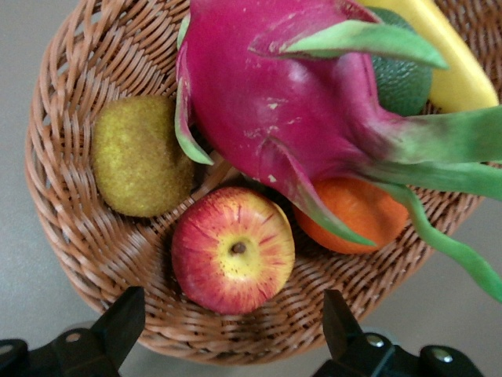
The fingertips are 7 centimetres off the table.
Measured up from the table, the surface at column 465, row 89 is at 7 centimetres.
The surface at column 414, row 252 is 6 centimetres above the table.
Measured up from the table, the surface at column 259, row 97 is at 10 centimetres.
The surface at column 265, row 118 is 10 centimetres above the table.
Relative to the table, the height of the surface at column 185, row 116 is 8 centimetres.
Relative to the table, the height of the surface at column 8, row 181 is 0 centimetres.
